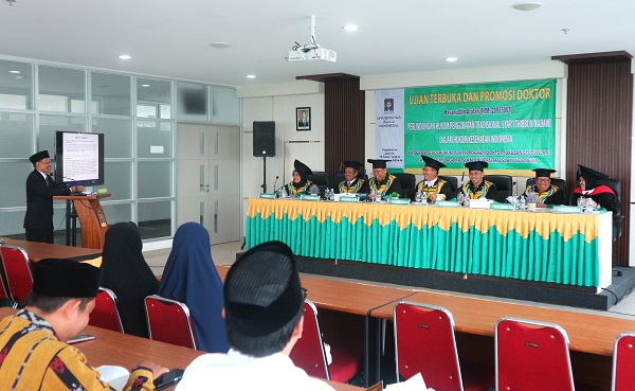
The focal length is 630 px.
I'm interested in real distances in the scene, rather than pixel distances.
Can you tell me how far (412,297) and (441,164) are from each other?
5.20m

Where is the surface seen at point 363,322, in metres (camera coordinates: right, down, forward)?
(0.27, 0.76, 3.76)

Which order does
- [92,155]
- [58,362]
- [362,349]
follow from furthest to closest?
[92,155] > [362,349] > [58,362]

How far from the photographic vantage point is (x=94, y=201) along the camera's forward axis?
285 inches

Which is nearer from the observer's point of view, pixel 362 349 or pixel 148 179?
pixel 362 349

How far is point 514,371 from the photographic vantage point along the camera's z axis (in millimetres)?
2695

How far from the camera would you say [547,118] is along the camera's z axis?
27.7 ft

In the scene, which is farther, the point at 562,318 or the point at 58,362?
the point at 562,318

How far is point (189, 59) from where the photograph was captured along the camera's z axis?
830cm

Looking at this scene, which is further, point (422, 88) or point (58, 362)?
point (422, 88)

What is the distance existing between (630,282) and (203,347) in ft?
18.6

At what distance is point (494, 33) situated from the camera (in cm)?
654

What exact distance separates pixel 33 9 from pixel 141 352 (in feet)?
13.9

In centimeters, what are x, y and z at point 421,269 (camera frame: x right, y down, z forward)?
(119, 85, 725)

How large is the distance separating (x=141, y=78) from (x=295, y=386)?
9.10m

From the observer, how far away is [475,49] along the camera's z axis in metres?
7.47

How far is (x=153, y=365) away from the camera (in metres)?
2.10

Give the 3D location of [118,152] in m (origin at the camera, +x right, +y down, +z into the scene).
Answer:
(-2.95, -0.64, 9.37)

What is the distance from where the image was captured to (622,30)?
630 cm

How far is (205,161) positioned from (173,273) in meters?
7.98

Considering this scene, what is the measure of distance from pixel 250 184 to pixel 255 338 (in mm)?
10209

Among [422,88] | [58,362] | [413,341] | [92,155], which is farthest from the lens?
[422,88]

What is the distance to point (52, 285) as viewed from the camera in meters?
1.94
